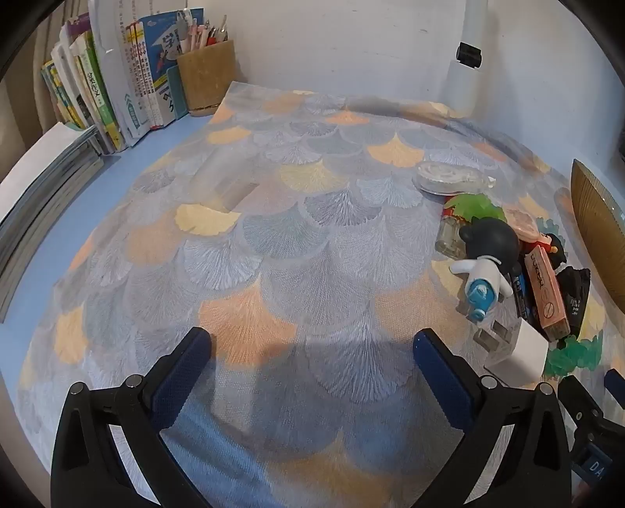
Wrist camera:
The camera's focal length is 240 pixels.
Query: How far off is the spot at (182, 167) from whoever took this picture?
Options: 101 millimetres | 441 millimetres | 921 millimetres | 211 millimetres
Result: 211 millimetres
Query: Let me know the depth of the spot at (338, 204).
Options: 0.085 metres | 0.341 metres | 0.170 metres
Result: 0.170 metres
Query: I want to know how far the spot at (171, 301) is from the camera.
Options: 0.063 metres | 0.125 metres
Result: 0.125 metres
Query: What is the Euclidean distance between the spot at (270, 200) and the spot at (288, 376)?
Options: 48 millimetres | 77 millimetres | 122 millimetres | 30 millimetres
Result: 122 millimetres
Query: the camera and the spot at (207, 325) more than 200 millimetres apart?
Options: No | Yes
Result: No
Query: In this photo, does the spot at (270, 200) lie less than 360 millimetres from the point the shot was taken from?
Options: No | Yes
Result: Yes
